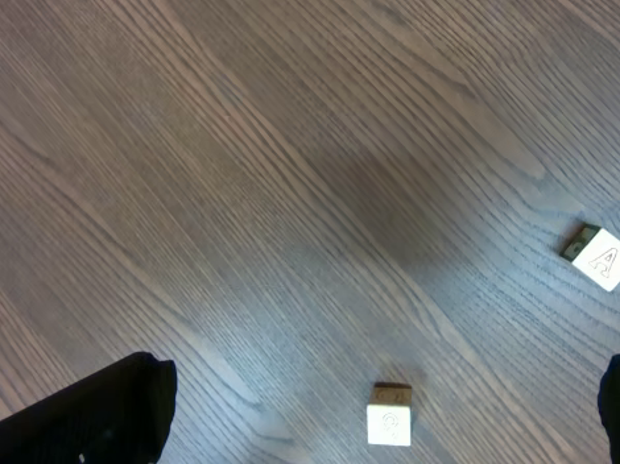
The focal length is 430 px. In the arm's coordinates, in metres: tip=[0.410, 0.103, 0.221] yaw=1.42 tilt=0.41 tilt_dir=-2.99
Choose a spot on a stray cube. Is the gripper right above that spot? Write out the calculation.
Stray cube: pixel (388, 409)
Where the gripper would land: (408, 254)
Offset right in the picture ≈ -0.011 m
Offset up in the picture ≈ -0.107 m
Picture right, in the arm's axes = (cos(yaw), sin(yaw)) = (cos(1.42), sin(1.42)) = (0.150, 0.989)
Picture up, in the arm's axes = (-sin(yaw), cos(yaw)) = (-0.989, 0.150)
Move = offset right × picture right + offset up × picture up = -0.011 × (0.150, 0.989) + (-0.107) × (-0.989, 0.150) = (0.104, -0.027) m
Goal = tip + move = (0.410, 0.103) + (0.104, -0.027) = (0.514, 0.076) m
Distance to move = √(0.104² + (-0.027)²) = 0.107 m
Lined up (within 0.02 m)? 0.107 ≥ 0.02, so no
